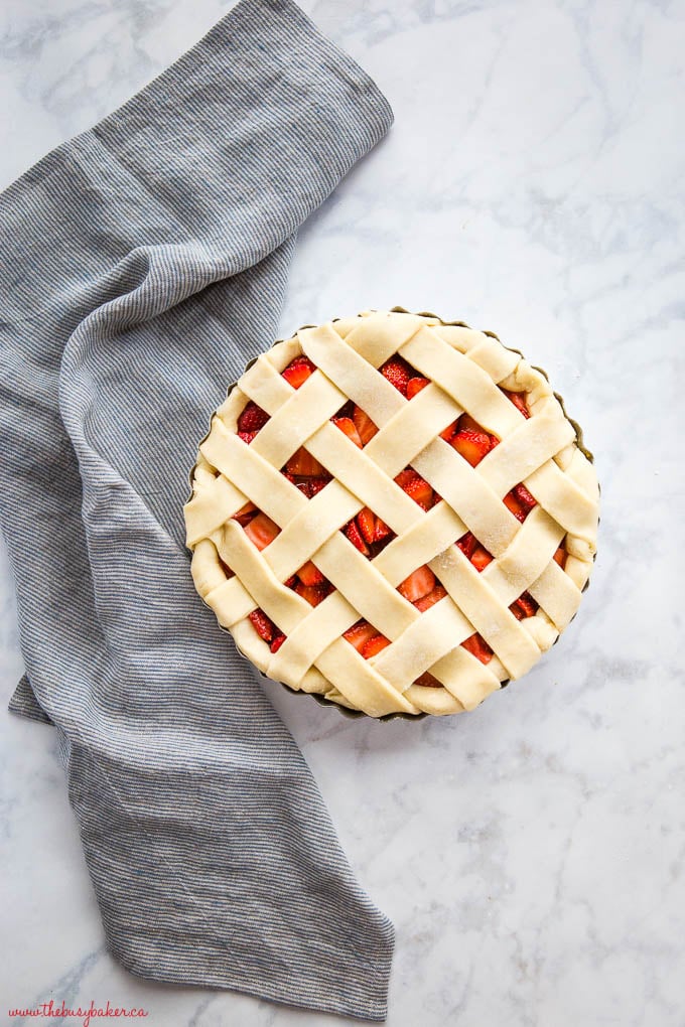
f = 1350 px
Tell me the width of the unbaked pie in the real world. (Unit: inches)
9.6 inches.
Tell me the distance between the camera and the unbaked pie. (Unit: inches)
32.2 inches.
